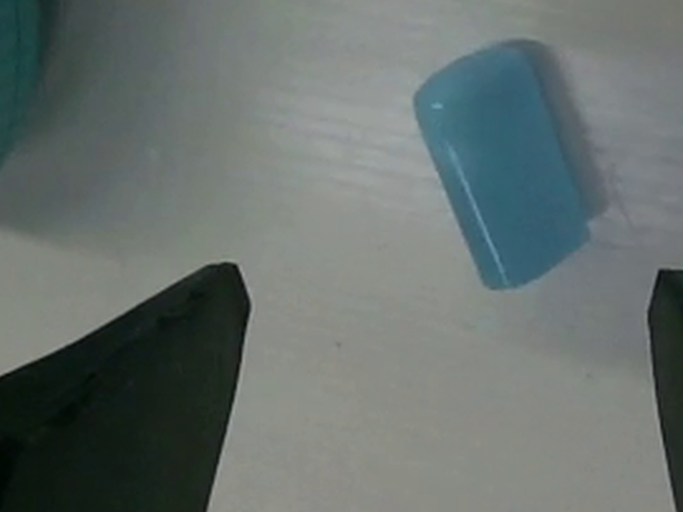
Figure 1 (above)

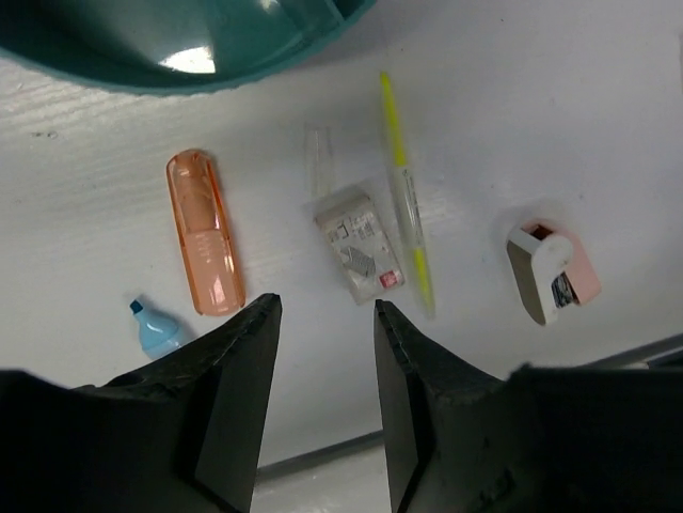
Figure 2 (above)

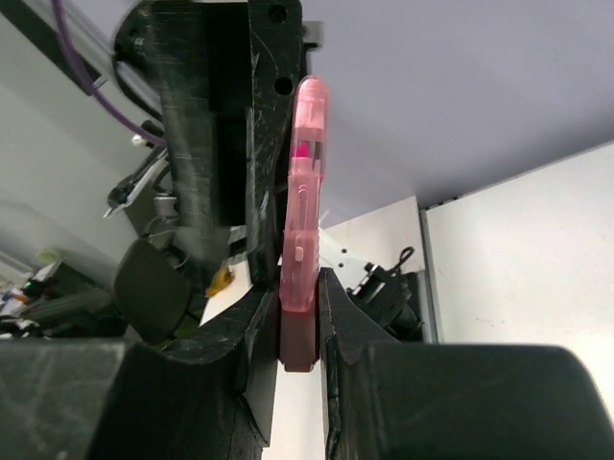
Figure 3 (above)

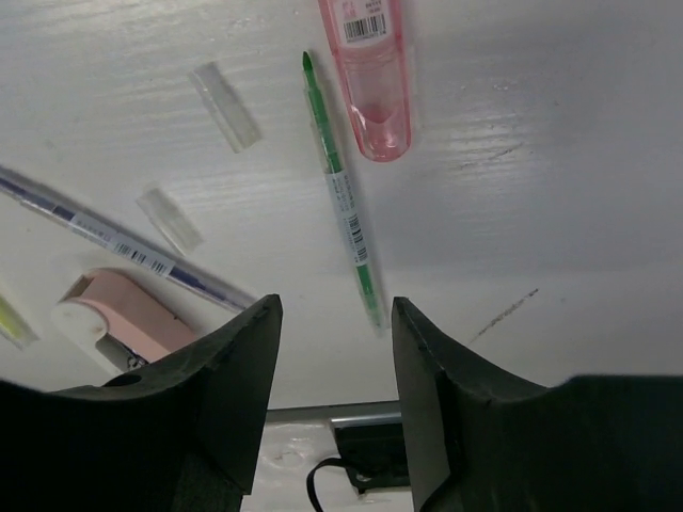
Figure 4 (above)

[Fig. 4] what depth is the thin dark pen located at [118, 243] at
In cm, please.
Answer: ~19.8 cm
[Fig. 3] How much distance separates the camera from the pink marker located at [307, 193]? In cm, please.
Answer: ~12.9 cm
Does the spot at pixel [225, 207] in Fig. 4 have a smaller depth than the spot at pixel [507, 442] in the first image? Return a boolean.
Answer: true
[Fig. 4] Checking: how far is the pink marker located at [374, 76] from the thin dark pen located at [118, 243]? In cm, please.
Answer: ~14.1 cm
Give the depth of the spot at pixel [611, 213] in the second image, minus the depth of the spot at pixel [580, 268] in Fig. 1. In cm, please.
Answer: 6.7 cm
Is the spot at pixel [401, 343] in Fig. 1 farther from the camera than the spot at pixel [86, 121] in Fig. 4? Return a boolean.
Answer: true
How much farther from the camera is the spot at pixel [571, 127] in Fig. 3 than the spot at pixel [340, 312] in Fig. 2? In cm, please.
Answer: 39.3 cm
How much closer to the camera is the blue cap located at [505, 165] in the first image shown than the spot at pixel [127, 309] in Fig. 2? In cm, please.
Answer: 5.3 cm
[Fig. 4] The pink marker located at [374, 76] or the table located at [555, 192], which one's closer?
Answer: the pink marker
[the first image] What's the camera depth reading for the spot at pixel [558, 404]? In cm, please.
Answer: ~21.0 cm
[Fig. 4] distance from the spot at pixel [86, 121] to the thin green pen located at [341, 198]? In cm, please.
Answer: ~10.9 cm
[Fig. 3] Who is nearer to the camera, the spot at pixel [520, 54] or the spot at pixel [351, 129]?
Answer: the spot at pixel [520, 54]
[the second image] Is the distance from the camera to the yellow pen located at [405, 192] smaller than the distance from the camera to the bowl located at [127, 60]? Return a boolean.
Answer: false
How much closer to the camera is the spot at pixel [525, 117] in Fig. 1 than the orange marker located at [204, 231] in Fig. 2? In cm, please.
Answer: 3.5 cm
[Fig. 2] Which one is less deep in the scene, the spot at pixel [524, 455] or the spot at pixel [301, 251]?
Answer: the spot at pixel [524, 455]
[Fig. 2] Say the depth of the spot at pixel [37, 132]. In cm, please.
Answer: ~18.2 cm
